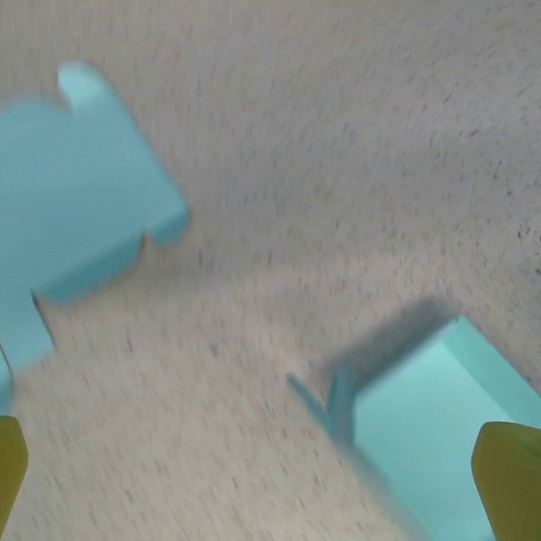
[request] If the box seen at 457,435 gets towed away from the middle of the image, which side goes first, left or right?
[reply] Right
[request] Is the cutout seen at 22,220 closer to the image's left edge than to its right edge?
[reply] Yes
